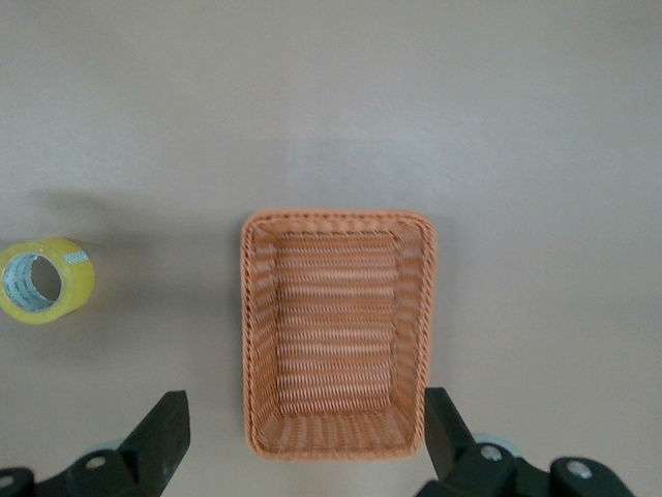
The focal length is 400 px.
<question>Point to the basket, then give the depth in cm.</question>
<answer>column 256, row 330, 53 cm</answer>
